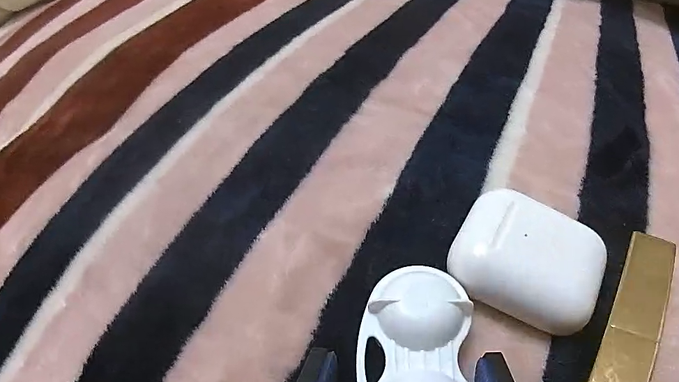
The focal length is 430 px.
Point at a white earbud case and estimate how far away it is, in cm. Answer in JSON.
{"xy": [530, 260], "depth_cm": 12.9}
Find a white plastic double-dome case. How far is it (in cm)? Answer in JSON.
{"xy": [415, 381], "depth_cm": 11.0}
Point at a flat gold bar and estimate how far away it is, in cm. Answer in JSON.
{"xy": [628, 341], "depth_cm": 11.4}
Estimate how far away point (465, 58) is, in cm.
22.1
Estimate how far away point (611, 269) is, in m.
0.14
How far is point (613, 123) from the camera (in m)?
0.19
